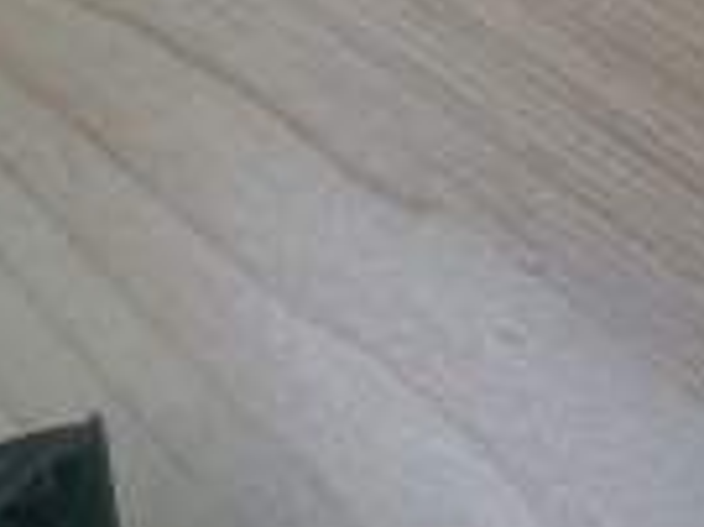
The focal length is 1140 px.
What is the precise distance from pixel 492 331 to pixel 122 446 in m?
0.036

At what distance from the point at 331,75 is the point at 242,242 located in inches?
0.89

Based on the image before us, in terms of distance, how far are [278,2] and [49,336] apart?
0.047 meters

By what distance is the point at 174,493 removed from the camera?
0.106 meters

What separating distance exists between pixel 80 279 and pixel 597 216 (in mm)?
52

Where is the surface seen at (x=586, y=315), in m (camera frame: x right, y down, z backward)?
(0.023, 0.005, -0.108)

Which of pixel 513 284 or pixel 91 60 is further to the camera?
pixel 91 60

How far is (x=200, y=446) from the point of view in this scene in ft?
0.354

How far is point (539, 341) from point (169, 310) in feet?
0.119

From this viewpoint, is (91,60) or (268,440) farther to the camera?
(91,60)

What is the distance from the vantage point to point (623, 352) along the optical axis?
0.105 meters

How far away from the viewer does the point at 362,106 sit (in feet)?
0.415

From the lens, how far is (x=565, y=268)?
0.111 m

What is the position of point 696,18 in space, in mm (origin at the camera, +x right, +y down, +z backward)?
(39, -28, -126)

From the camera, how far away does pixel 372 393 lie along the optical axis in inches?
4.23

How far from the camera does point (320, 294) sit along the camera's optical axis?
114 mm

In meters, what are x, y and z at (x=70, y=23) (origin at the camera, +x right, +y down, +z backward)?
(-0.030, -0.026, -0.140)

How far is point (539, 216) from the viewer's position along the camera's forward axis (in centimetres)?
11.5

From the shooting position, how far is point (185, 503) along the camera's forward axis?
105mm

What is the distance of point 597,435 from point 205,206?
0.156ft
